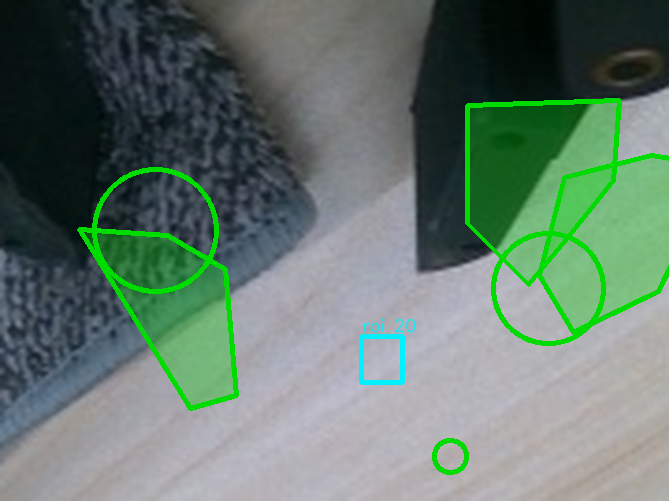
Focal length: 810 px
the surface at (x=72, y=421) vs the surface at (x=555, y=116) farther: the surface at (x=72, y=421)
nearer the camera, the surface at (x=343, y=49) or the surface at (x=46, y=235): the surface at (x=46, y=235)
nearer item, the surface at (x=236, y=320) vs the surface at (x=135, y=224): the surface at (x=135, y=224)
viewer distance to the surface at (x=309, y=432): 0.132 metres
